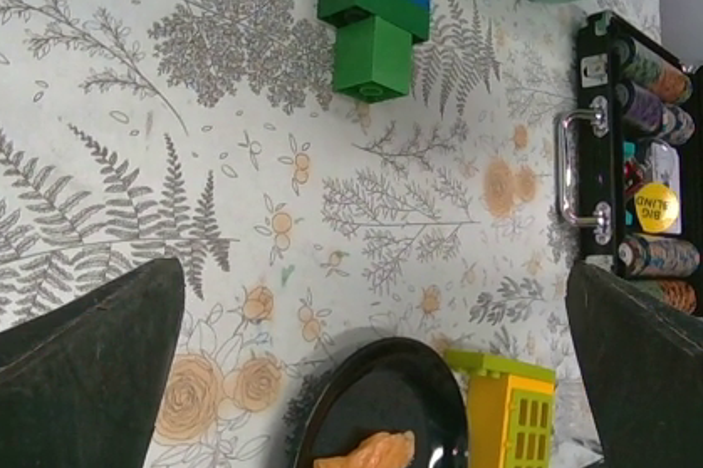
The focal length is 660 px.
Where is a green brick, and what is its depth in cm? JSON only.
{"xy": [373, 49], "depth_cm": 36.2}
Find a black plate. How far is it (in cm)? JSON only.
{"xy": [396, 384], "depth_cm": 39.3}
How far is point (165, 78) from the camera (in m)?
0.30
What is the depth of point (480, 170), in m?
0.48
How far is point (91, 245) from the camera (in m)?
0.27
